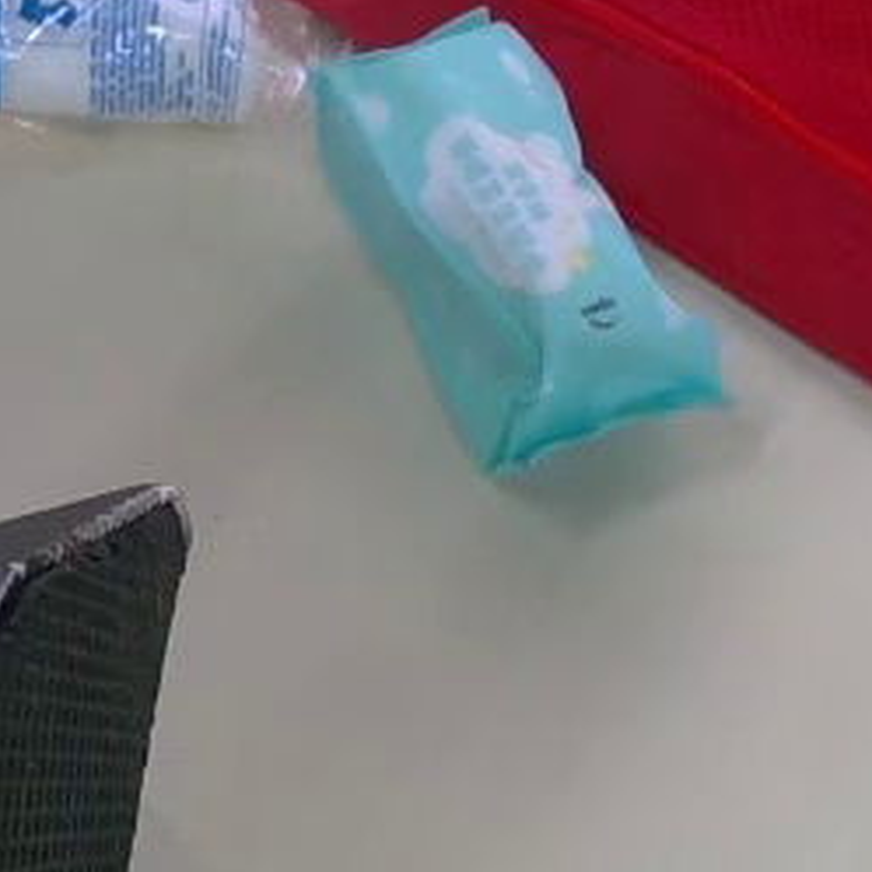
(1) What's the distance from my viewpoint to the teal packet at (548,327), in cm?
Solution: Along the camera's viewing axis, the teal packet at (548,327) is 23.0 cm out.
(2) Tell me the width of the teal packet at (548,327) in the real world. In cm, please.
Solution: The teal packet at (548,327) measures 4.1 cm across.
